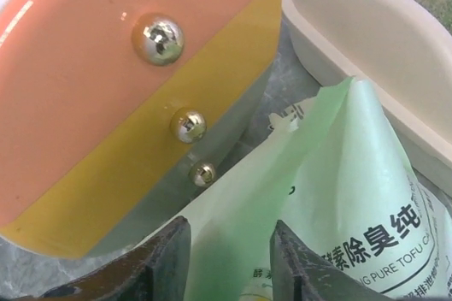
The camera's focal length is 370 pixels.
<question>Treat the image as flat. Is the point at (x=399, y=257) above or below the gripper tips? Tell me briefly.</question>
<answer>The point at (x=399, y=257) appears below the gripper tips in the image.</answer>
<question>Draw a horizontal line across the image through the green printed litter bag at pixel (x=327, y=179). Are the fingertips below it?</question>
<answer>yes</answer>
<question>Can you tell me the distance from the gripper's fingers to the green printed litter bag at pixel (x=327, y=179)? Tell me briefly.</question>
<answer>approx 0.046 metres</answer>
